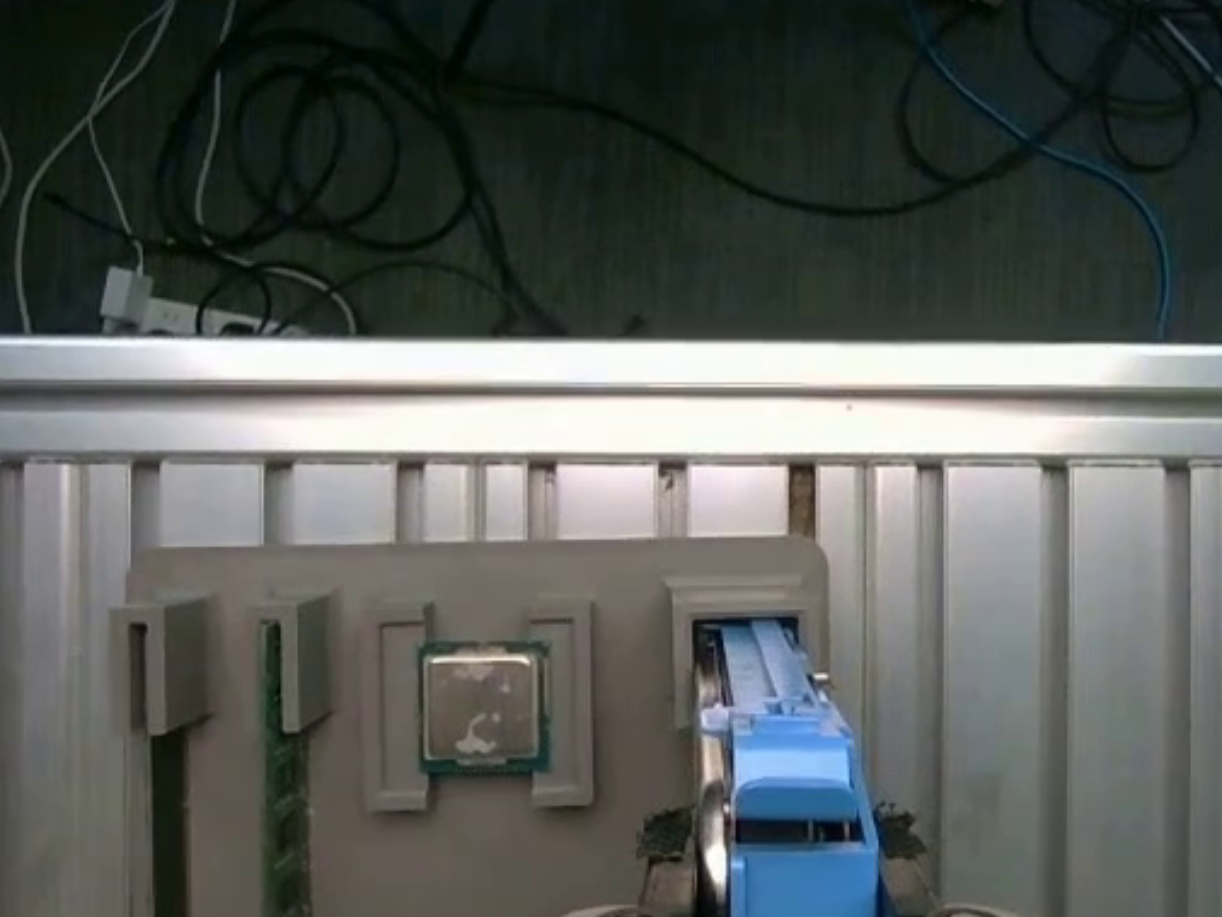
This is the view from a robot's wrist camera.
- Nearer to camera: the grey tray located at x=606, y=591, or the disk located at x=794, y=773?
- the disk
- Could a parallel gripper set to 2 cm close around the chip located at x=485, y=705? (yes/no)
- no
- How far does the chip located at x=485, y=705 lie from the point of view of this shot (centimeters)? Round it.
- 27 cm
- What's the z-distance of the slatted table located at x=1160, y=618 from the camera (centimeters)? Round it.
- 30 cm
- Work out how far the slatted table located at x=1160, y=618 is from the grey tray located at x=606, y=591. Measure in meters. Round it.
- 0.17 m
